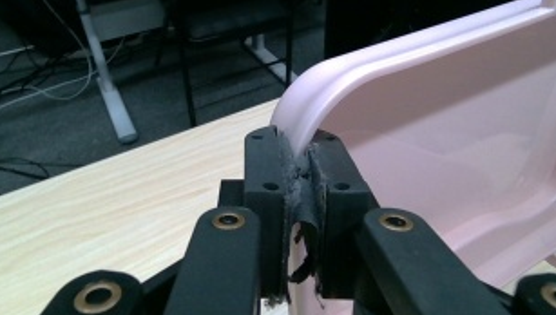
Operator: At what distance from the camera does the spot at x=314, y=40 appear? Reply in plain English.
Robot: Somewhere near 82.5 inches.
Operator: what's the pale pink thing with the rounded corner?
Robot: it looks like a plastic tray or bin.
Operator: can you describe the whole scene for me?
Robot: a black two-jaw gripper with worn, torn padding is pinching the edge of a pale pink plastic container. a light wood-grain tabletop is on the left. behind it there's a dark carpeted floor with furniture legs and some loose cables.
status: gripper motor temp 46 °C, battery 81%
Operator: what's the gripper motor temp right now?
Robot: the gripper motor is at 46 °C.
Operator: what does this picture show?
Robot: a black robot gripper is closed around the rim of a pale pink plastic container by a light wood table.
Operator: What's the camera depth reading for the spot at pixel x=488, y=122? Reply in plain English.
Robot: I'd say 7.7 inches.
